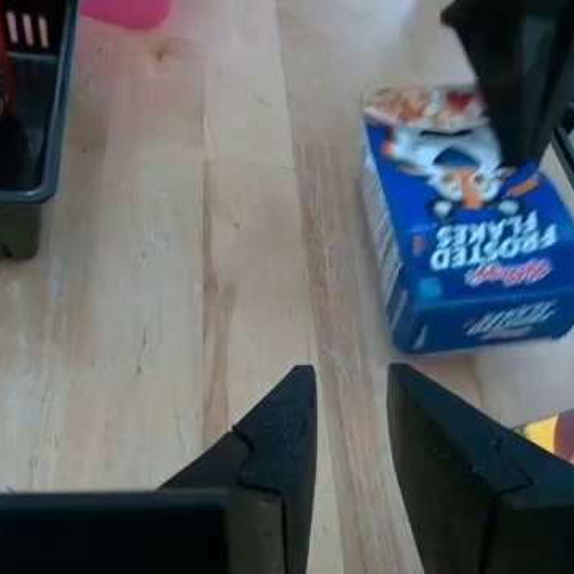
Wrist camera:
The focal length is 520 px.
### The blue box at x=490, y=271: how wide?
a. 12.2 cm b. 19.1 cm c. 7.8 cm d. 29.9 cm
c. 7.8 cm

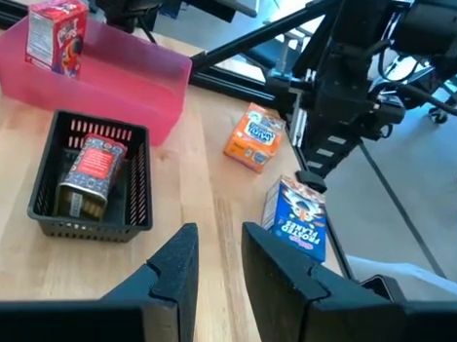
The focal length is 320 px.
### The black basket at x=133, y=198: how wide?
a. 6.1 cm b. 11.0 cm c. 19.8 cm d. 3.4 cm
b. 11.0 cm

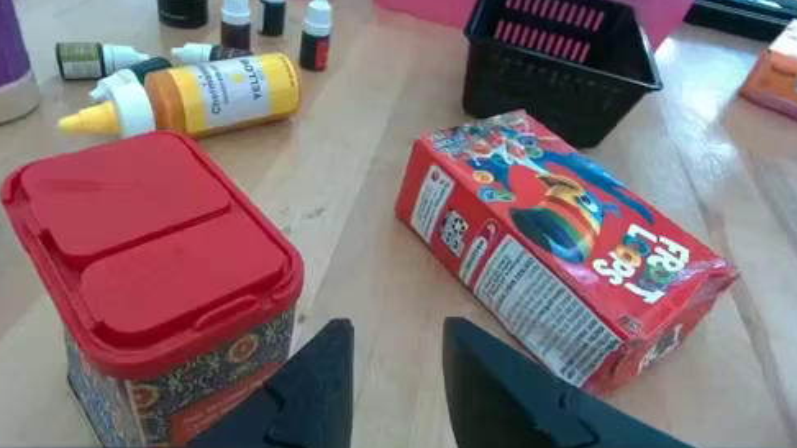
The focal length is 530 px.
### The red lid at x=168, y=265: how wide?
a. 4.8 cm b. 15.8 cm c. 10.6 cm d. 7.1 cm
a. 4.8 cm

